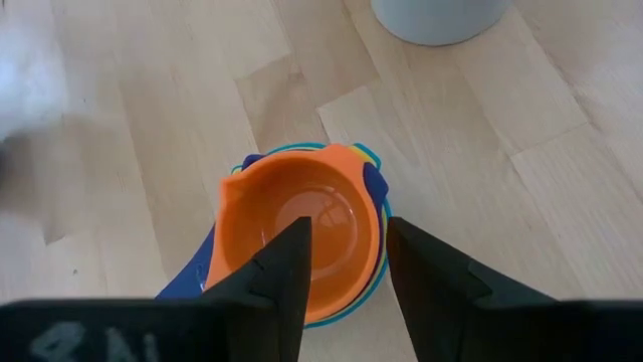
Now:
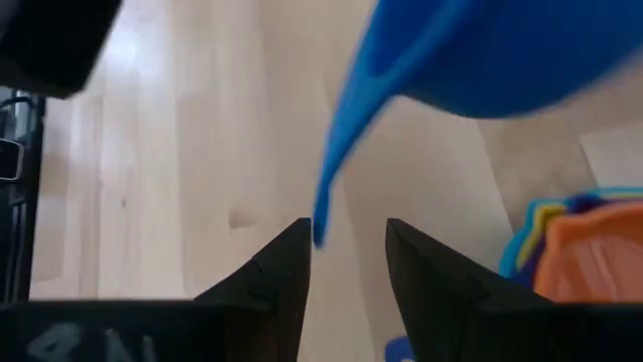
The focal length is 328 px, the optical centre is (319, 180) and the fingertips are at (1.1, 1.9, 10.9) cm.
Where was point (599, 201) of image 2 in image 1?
[256, 157]
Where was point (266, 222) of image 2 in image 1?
[78, 232]
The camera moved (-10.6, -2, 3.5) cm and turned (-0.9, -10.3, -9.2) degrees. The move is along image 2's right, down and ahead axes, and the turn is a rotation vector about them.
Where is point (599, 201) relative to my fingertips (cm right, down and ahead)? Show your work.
Match in image 1: (256, 157)
Lens distortion: small
Without the rotation = (256, 157) rotated by (0.9, 10.3, 9.2) degrees = (320, 147)
Shift in x = 320 - 599 = -279 px
Pixels from centre = 320 - 319 = 1 px
Depth = (focal length * move right - pixels from centre * move ahead) / shift = (328 * (-10.6) - 1 * 3.5) / (-279) = (-3476.8 - 3.5) / (-279) = -3480.3 / (-279) = 12.5 cm
Right of the camera = (x - centre x) * depth / focal length = (599 - 319) * 12.5 / 328 = 10.7 cm
Down from the camera = (y - centre y) * depth / focal length = (201 - 180) * 12.5 / 328 = 0.8 cm
Offset = (right, down, depth) - fingertips = (10.7, 0.8, 12.5) - (1.1, 1.9, 10.9) = (9.6, -1.1, 1.6) cm
If I closed now, would that point be between the fingertips? no
